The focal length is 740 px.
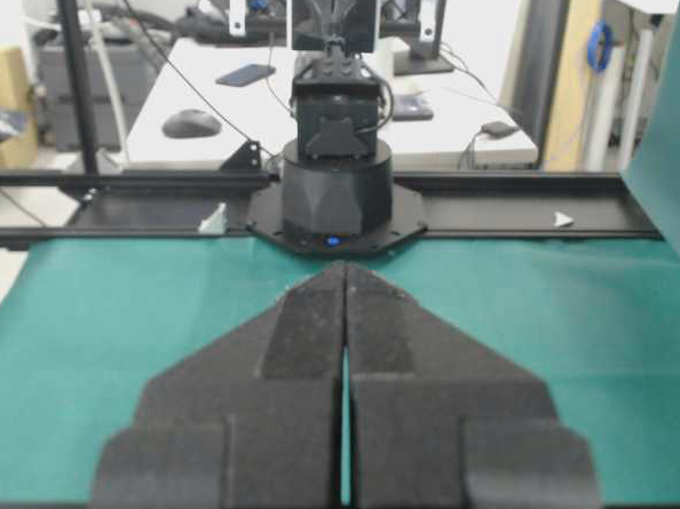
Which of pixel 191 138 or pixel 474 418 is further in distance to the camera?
pixel 191 138

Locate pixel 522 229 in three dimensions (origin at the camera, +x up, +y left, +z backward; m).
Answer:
(0.028, -0.206, -0.840)

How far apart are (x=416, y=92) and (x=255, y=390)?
4.568ft

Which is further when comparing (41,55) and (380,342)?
(41,55)

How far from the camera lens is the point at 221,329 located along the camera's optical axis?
0.661 meters

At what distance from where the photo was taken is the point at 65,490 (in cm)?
49.3

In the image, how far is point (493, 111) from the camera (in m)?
1.349

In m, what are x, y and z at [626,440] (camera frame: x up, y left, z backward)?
(-0.137, -0.210, -0.542)

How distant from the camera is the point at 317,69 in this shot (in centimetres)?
74.2

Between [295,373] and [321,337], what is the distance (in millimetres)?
14

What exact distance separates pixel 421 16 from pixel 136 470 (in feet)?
2.546

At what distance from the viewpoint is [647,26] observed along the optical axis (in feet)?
7.896

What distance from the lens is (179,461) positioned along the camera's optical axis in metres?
0.079

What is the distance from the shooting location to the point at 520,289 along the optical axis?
0.729 meters

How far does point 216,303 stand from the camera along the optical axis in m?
0.697

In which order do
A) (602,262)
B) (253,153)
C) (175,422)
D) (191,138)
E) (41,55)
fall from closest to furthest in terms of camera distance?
(175,422), (602,262), (253,153), (191,138), (41,55)

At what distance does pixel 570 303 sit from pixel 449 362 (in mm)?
640

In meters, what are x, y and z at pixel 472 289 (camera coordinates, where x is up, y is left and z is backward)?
(-0.035, -0.130, -0.729)

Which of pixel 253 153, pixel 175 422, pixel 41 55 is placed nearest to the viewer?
pixel 175 422

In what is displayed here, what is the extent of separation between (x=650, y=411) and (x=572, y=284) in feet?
0.629

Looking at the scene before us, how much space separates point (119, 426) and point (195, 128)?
690 millimetres

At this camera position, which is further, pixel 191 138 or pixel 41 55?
pixel 41 55

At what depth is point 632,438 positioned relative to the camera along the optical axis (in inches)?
21.40
